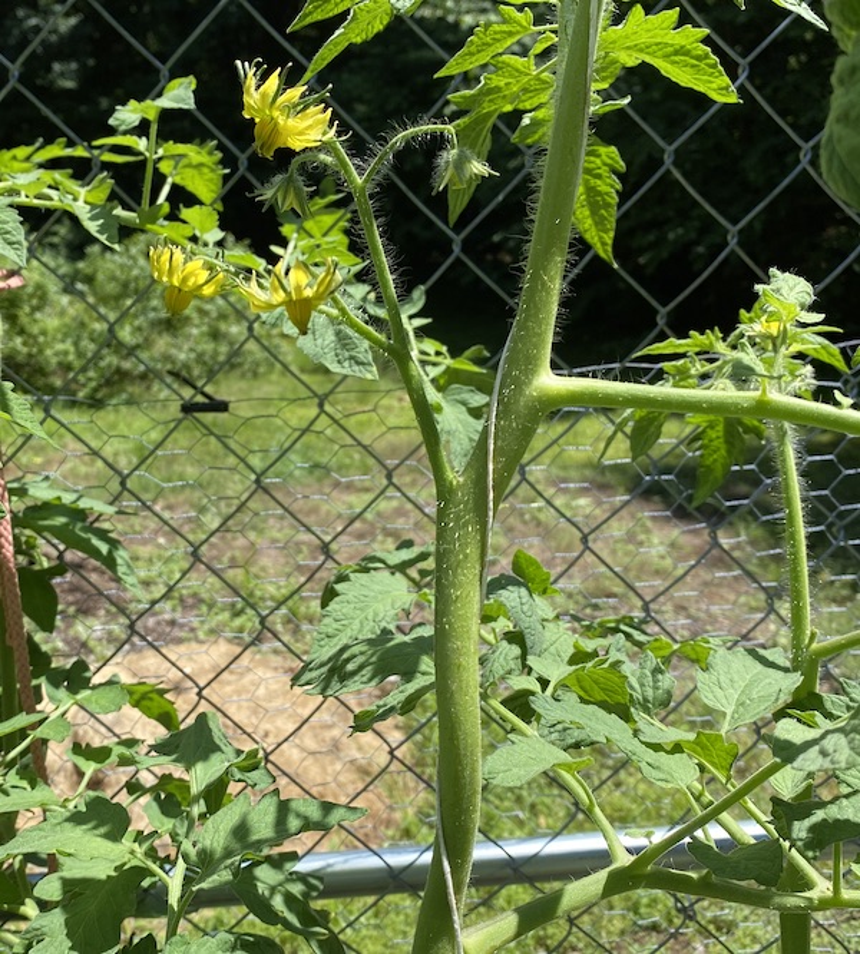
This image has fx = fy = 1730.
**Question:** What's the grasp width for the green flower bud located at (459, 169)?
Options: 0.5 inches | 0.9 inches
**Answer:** 0.5 inches

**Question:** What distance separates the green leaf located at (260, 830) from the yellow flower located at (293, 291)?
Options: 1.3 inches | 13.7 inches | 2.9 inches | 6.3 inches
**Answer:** 6.3 inches

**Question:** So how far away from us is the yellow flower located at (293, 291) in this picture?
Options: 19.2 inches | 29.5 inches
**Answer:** 19.2 inches

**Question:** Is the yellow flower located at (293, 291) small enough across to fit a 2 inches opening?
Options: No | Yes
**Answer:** Yes

